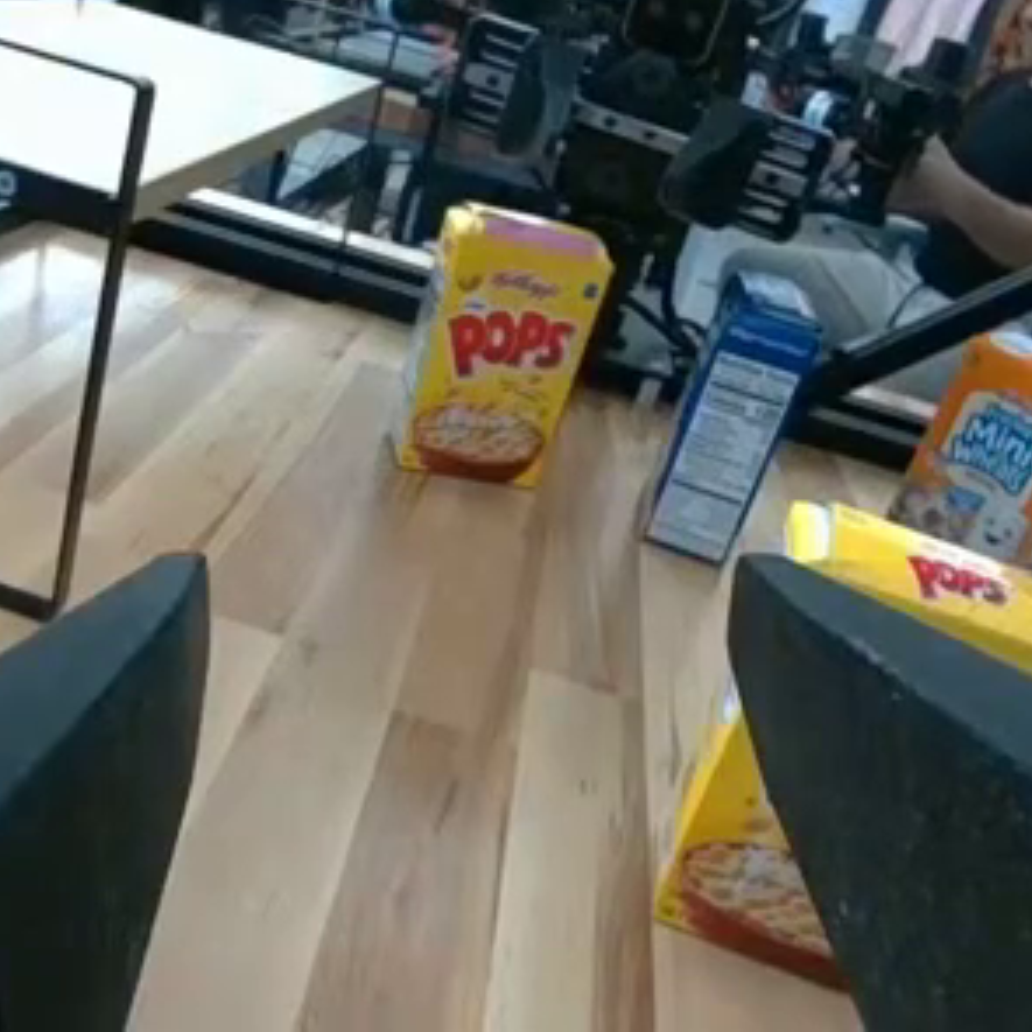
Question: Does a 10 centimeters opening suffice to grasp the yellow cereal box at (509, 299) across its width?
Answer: yep

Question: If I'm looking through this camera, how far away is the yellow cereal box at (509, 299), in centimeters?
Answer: 52.2 centimeters

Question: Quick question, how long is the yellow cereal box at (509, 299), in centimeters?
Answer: 12.9 centimeters

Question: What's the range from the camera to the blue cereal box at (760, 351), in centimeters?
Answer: 49.7 centimeters

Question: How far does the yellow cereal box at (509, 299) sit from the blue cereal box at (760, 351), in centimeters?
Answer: 11.4 centimeters

